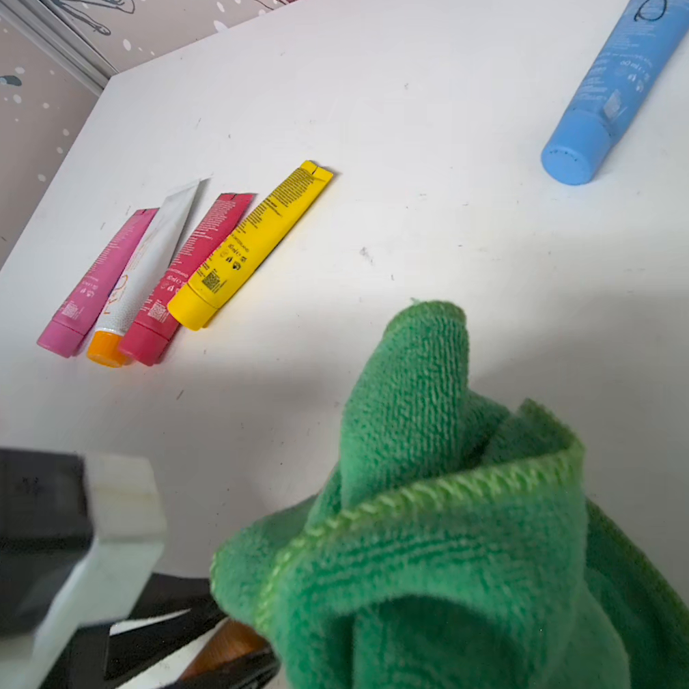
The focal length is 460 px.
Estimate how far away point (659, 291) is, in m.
0.19
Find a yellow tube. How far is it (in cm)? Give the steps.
Position in the image: (226, 270)
Edge pixels: (179, 321), (317, 166)
Apparent span = √((317 − 179)² + (321 − 166)²) = 208 px
Real span ≈ 13.5 cm
Depth = focal length × real span ÷ apparent span = 460 × 13.5 ÷ 208 = 29.9 cm
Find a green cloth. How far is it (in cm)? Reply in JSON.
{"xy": [448, 580], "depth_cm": 6.0}
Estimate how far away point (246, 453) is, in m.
0.27
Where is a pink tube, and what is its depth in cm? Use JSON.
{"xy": [71, 324], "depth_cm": 39.7}
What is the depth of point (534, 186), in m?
0.23
